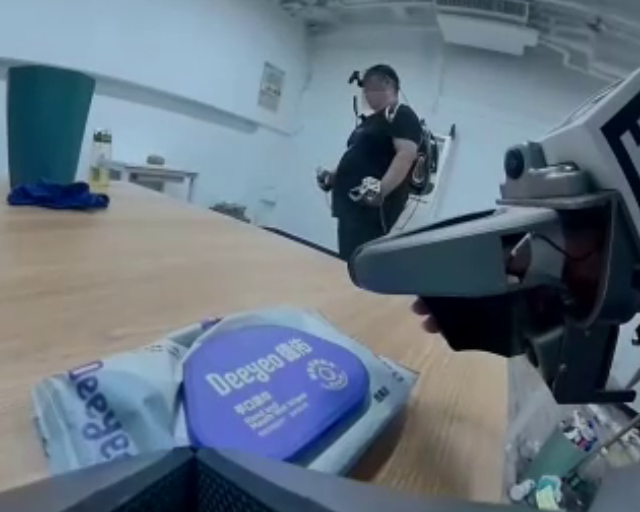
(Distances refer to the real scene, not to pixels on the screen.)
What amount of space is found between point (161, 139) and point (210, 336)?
318.4cm

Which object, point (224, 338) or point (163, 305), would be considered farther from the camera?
point (163, 305)

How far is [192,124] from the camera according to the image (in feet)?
9.739

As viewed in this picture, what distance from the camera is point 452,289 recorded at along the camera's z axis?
0.468ft

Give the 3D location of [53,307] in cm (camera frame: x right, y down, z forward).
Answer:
(-19.1, 3.5, 16.4)

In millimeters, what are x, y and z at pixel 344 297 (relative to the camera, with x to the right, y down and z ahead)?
(32, 52, 403)

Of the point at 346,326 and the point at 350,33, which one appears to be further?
the point at 350,33

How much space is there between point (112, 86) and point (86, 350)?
9.733 ft

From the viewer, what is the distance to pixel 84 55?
5.776 ft

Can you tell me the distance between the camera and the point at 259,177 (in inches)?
162.89

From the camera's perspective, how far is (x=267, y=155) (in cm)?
412.0

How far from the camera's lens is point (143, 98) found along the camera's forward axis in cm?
240.1

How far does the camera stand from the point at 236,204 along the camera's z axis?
3918 mm

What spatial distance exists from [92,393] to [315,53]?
5.033m

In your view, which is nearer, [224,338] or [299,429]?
[299,429]

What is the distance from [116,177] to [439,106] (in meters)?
3.573

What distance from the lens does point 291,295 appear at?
352 mm

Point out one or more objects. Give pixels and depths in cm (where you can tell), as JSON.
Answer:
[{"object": "teal bin", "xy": [47, 126], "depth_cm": 45.6}, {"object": "person", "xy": [376, 173]}, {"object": "wipe pack", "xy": [120, 413], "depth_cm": 9.0}, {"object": "blue cloth", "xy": [55, 196], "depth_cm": 40.4}]
